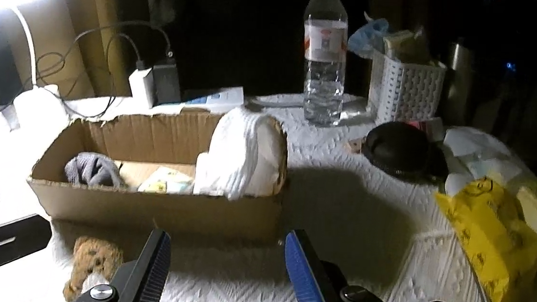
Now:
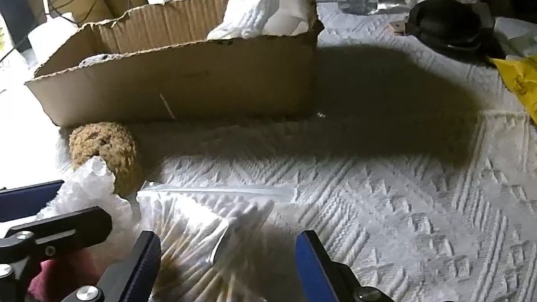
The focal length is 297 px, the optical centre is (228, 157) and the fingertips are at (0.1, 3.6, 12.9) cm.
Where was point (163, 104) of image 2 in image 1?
[152, 224]
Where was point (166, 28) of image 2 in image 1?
[152, 136]
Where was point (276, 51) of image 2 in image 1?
[252, 203]
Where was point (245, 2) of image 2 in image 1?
[227, 142]
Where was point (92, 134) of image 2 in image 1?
[91, 251]
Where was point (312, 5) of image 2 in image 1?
[284, 152]
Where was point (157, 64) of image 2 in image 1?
[153, 199]
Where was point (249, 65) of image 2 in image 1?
[229, 210]
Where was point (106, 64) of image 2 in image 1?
[109, 192]
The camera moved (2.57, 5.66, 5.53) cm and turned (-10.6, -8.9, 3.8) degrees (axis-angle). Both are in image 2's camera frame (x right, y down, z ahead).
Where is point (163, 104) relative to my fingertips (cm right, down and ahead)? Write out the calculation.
Match in image 1: (152, 224)
Lens distortion: too large to triangulate
Depth by eye ≈ 22.4 cm
Right of the camera ≈ -5.1 cm
Down from the camera ≈ -4.1 cm
From the fingertips = (right, down, depth) - fingertips = (-5.1, -4.1, 22.4) - (0.1, 3.6, 12.9) = (-5.2, -7.7, 9.5) cm
Is that point where the fingertips would close? no
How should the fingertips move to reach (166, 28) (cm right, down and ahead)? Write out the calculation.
Match in image 1: (152, 136)
Lens distortion: too large to triangulate
Depth by eye ≈ 29.8 cm
Right of the camera ≈ -6.7 cm
Down from the camera ≈ -14.2 cm
From the fingertips = (right, down, depth) - fingertips = (-6.7, -14.2, 29.8) - (0.1, 3.6, 12.9) = (-6.8, -17.8, 16.9) cm
Is that point where the fingertips would close? no
